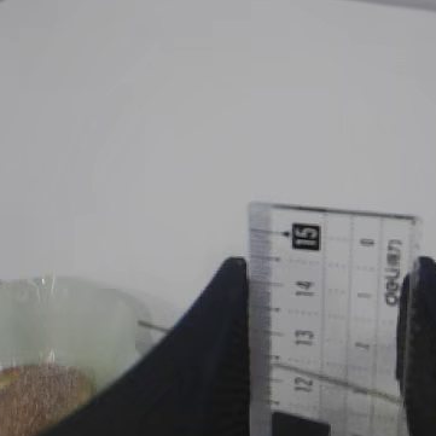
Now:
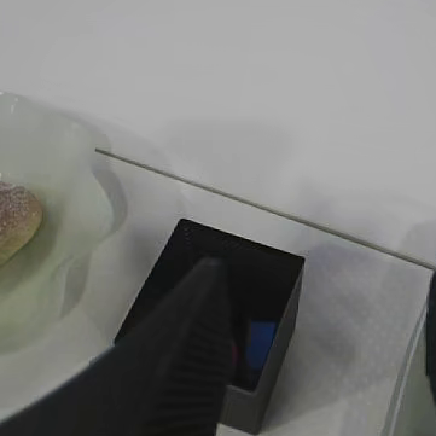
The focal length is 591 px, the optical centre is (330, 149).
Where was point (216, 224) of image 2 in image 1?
hidden
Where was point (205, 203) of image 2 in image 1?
hidden
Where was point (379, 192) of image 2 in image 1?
hidden
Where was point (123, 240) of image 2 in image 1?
hidden
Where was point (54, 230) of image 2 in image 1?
hidden
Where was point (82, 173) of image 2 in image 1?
[127, 349]
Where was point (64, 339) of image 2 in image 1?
out of view
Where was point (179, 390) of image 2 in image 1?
on the gripper
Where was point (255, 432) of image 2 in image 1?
out of view
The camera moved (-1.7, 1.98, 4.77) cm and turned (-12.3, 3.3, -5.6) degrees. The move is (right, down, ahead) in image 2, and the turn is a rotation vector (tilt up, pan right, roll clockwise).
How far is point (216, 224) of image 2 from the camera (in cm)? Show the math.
In image 1: hidden, so can't triangulate
Depth ≈ 44.3 cm
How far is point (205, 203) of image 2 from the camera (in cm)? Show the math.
In image 1: hidden, so can't triangulate
Depth ≈ 45.2 cm
